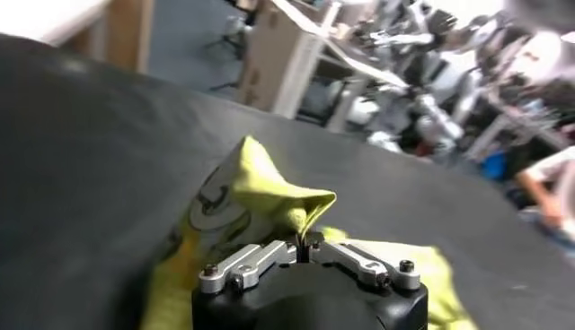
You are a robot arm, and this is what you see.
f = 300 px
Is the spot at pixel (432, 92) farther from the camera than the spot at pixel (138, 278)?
yes
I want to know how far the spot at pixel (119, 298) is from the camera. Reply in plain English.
Judging by eye, the spot at pixel (119, 298) is 25.0 centimetres from the camera.
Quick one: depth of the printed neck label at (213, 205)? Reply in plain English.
The printed neck label at (213, 205) sits 25.3 centimetres from the camera.
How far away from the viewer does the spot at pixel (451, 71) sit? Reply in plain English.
The range from the camera to the spot at pixel (451, 71) is 195.5 centimetres.
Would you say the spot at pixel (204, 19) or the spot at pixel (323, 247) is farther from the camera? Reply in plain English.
Comparing the spot at pixel (204, 19) with the spot at pixel (323, 247), the object at greater depth is the spot at pixel (204, 19).
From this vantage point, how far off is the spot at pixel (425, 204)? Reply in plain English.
In this image, the depth of the spot at pixel (425, 204) is roughly 61.6 centimetres.
